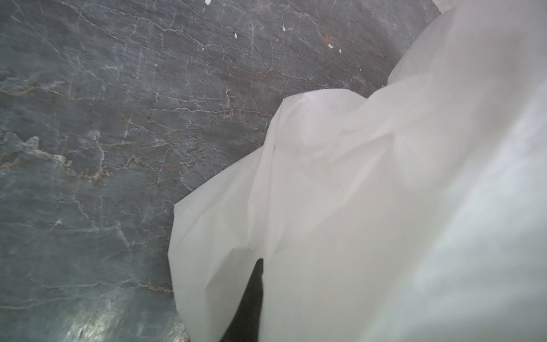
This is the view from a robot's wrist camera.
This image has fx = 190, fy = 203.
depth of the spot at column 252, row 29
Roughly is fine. 171 millimeters.
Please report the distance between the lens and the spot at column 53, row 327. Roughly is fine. 94 millimeters.
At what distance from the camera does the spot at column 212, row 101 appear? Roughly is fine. 145 millimeters.
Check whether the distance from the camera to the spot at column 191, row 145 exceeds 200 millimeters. No.
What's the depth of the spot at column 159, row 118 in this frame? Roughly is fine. 128 millimeters.
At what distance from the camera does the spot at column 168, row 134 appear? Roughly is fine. 129 millimeters.
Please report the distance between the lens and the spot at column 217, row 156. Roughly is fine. 140 millimeters.
